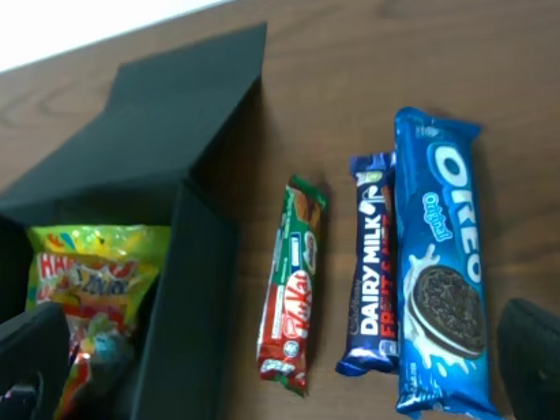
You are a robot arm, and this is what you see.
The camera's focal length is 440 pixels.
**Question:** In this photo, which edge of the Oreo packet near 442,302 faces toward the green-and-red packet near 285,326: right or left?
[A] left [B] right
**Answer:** A

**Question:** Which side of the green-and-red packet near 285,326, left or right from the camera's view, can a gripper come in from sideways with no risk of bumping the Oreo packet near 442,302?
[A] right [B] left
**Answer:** B

